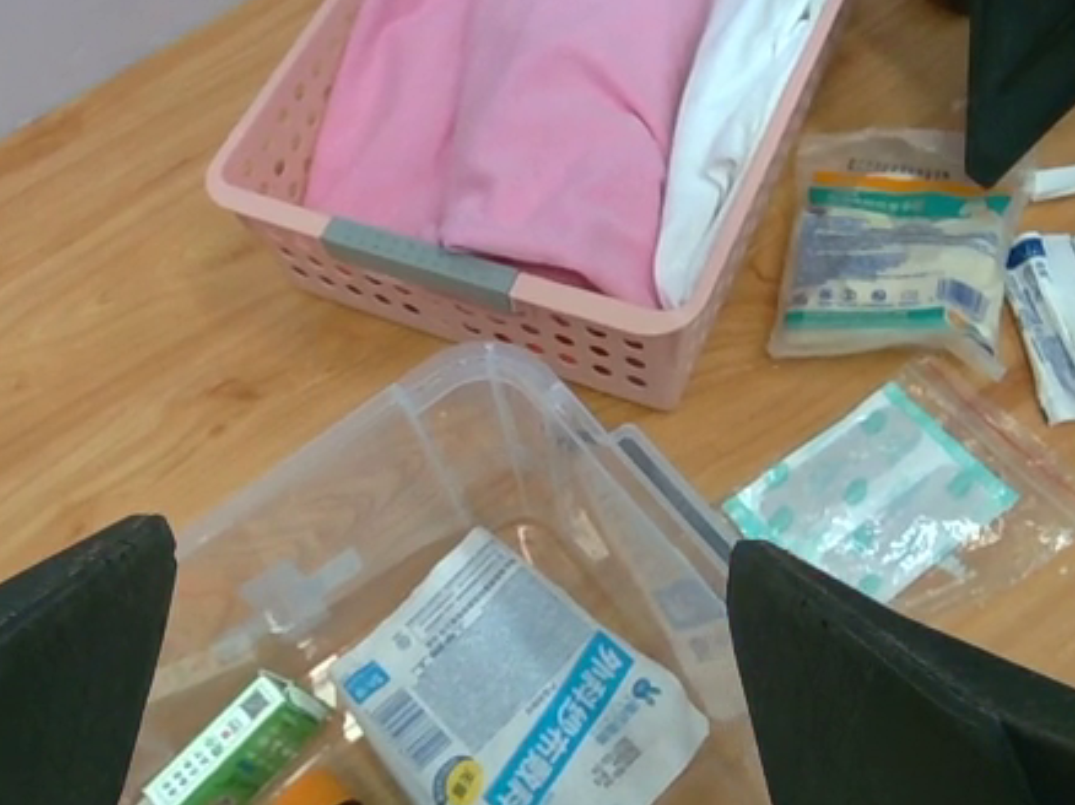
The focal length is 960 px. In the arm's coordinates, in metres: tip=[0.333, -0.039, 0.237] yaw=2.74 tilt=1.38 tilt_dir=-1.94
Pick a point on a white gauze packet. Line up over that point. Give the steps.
White gauze packet: at (528, 735)
Going straight down, the gripper lands at: (571, 770)
Gap right in the image ≈ -0.014 m
Gap up in the image ≈ 0.012 m
Image right, in the arm's axes = (cos(yaw), sin(yaw)) = (cos(2.74), sin(2.74)) = (-0.920, 0.391)
Image up, in the arm's axes = (-sin(yaw), cos(yaw)) = (-0.391, -0.920)
Move = gap right · image right + gap up · image up = -0.014 · (-0.920, 0.391) + 0.012 · (-0.391, -0.920) = (0.008, -0.017) m
Target = tip + move = (0.333, -0.039) + (0.008, -0.017) = (0.341, -0.056) m
Distance to move = √(0.008² + (-0.017)²) = 0.019 m
Lined up already (within 0.02 m)? 0.019 < 0.02, so yes
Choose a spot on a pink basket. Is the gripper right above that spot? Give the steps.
Pink basket: at (514, 300)
Going straight down, the gripper lands at: (571, 770)
Gap right in the image ≈ -0.008 m
Gap up in the image ≈ 0.150 m
Image right, in the arm's axes = (cos(yaw), sin(yaw)) = (cos(2.74), sin(2.74)) = (-0.920, 0.391)
Image up, in the arm's axes = (-sin(yaw), cos(yaw)) = (-0.391, -0.920)
Move = gap right · image right + gap up · image up = -0.008 · (-0.920, 0.391) + 0.150 · (-0.391, -0.920) = (-0.051, -0.141) m
Target = tip + move = (0.333, -0.039) + (-0.051, -0.141) = (0.282, -0.180) m
Distance to move = √((-0.051)² + (-0.141)²) = 0.150 m
Lined up (within 0.02 m)? 0.150 ≥ 0.02, so no
